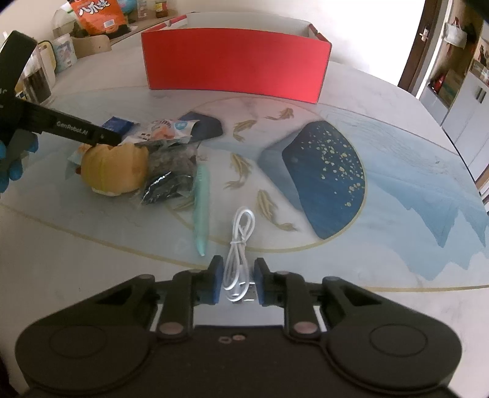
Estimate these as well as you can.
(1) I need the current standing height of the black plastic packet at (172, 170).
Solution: 1.3 inches
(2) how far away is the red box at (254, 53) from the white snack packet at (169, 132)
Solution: 6.8 inches
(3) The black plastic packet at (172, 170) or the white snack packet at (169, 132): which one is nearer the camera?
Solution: the black plastic packet
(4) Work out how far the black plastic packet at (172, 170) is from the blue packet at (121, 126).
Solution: 5.3 inches
